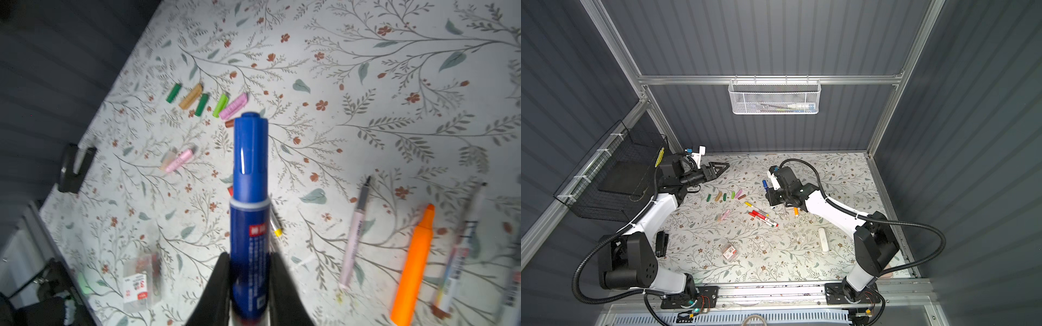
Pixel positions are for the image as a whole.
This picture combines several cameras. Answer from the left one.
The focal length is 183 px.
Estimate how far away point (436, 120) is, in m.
0.215
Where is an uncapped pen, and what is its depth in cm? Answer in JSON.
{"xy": [354, 239], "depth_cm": 20.7}
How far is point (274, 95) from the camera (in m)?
0.301
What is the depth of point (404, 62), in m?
0.243
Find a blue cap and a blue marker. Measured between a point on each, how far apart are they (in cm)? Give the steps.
Blue cap: at (250, 146), depth ≈ 7.2 cm
Blue marker: at (248, 226), depth ≈ 7.4 cm
Gap across the image ≈ 3.0 cm
Depth gap = 7.4 - 7.2 = 0.2 cm
Straight-line distance = sqrt(gap across the image^2 + depth gap^2) = sqrt(3.0^2 + 0.2^2) = 3.0 cm
